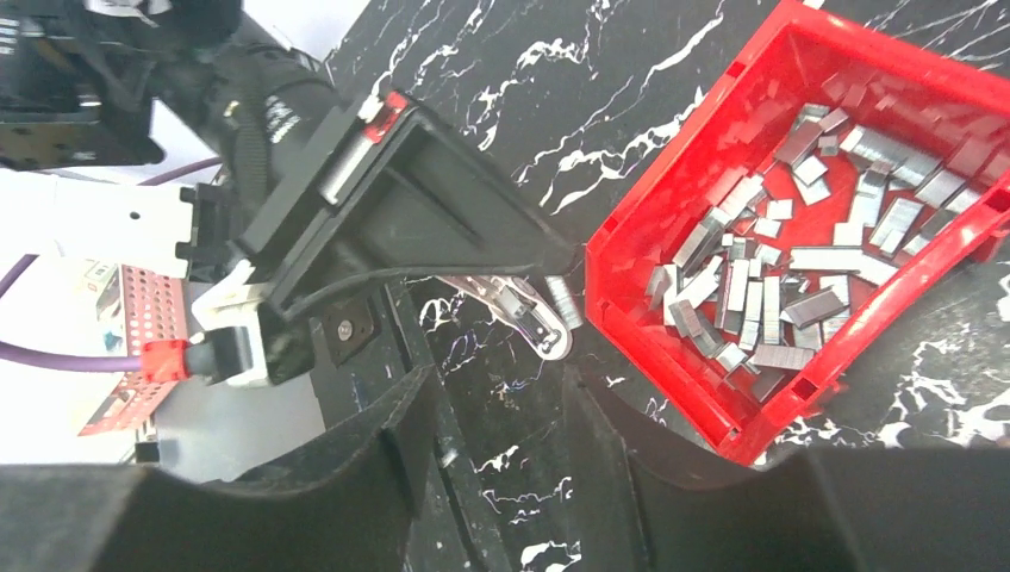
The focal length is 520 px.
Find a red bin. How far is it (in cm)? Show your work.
Location: (811, 60)
Edges: (685, 124), (909, 304)
Size in pixels = √((909 − 685)² + (304 − 124)²) = 287 px
True size ≈ 11.8 cm
Distance from the camera = focal length × true size / size in pixels = 520 × 11.8 / 287 = 21.4 cm
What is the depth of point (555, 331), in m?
0.351
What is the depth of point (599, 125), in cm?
36.4
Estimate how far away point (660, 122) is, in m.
0.336
